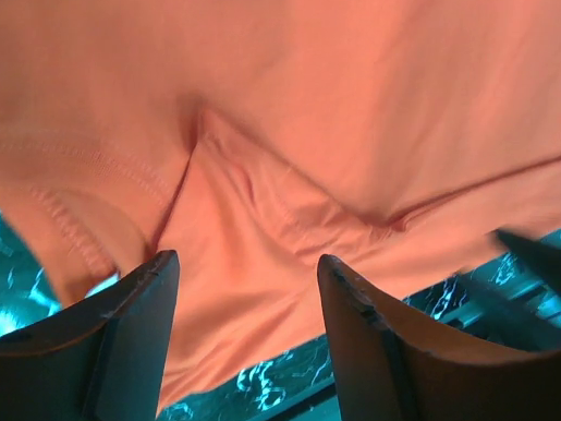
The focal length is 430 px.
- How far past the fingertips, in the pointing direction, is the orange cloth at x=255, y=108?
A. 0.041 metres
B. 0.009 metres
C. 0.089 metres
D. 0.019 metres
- C
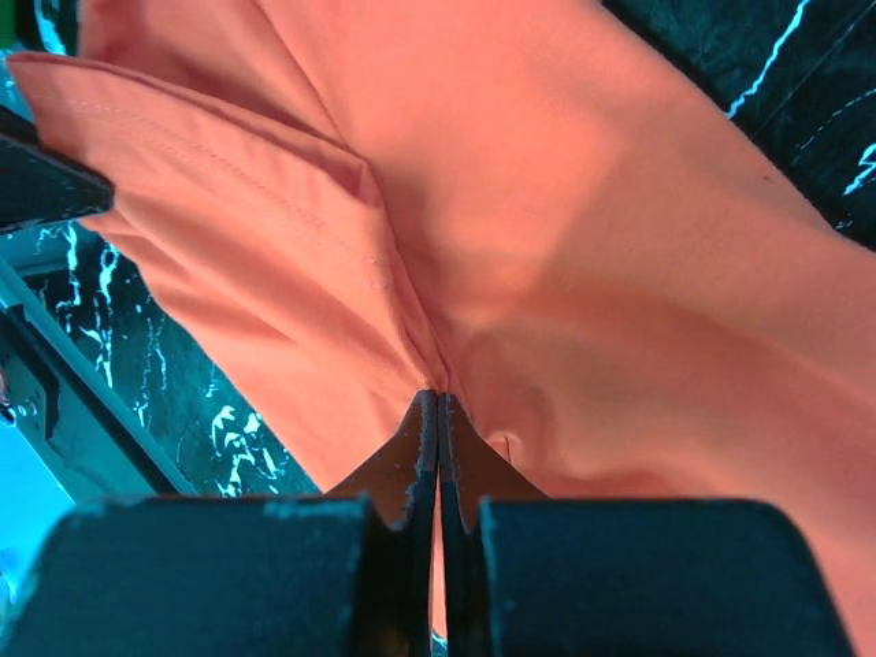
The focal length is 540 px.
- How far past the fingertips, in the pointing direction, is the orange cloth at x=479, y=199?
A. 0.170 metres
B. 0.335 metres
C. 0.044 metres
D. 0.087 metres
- C
